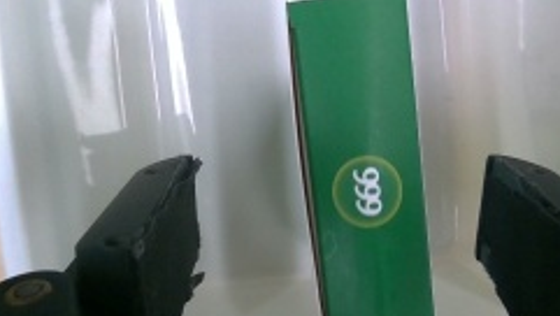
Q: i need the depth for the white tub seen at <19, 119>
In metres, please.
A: about 0.14 m
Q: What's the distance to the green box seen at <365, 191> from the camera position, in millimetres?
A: about 116 mm
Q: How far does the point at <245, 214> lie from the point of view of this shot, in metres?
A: about 0.26 m
